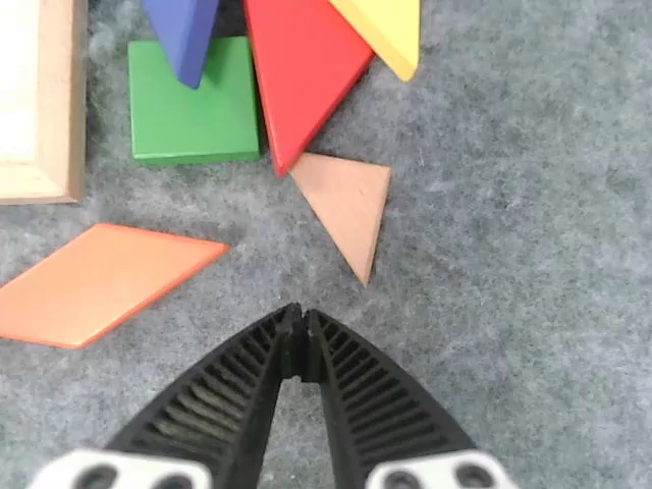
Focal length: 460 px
**Tell me the distance between the green square at (195,102) and the orange parallelogram at (97,280). In millimetres, please.**
54 millimetres.

**distance from camera to the orange parallelogram at (97,280), in millimetres?**
122 millimetres.

**Tell me how far into the scene the green square at (195,102) sits, measured from the camera. In millimetres, please.**
126 millimetres.

